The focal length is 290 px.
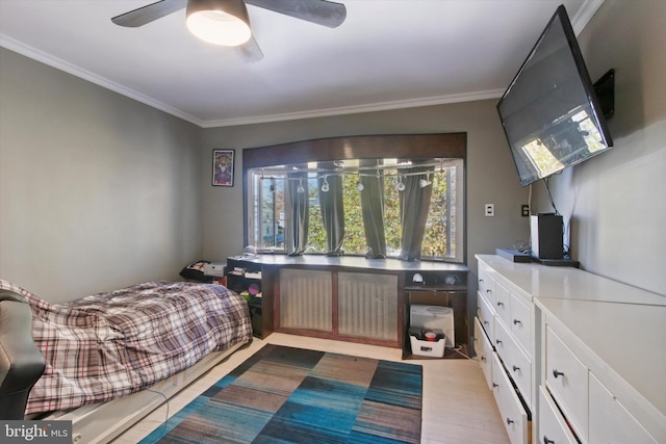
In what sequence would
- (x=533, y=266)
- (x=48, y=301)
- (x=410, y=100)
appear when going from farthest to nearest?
(x=410, y=100), (x=48, y=301), (x=533, y=266)

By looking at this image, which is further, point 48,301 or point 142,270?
point 142,270

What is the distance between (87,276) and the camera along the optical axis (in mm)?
2473

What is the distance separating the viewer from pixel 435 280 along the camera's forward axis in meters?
2.68

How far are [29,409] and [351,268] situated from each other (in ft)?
7.22

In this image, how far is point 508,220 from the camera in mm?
2693

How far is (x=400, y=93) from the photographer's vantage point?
8.98 feet

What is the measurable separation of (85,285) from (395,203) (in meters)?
2.99

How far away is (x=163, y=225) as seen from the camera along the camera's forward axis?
318 cm

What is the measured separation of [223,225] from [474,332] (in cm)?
302

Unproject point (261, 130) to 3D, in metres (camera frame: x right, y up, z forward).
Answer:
(-0.86, 1.11, 3.47)

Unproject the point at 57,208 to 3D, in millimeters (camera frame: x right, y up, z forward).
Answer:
(-2165, 106, 2258)

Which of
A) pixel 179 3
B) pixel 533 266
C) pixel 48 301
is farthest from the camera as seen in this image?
pixel 48 301

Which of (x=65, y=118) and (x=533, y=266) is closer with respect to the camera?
(x=533, y=266)

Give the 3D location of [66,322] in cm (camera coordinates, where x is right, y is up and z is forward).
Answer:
(-162, -61, 174)

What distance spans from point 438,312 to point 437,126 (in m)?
1.81

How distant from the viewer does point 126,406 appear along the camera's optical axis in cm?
170

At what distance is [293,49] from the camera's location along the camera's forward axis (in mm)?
2061

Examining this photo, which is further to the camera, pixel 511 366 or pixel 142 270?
pixel 142 270

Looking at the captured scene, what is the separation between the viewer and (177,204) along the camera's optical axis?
3338 millimetres

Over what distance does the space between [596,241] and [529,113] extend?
0.82 metres

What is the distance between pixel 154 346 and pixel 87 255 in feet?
3.92

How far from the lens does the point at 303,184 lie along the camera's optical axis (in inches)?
135
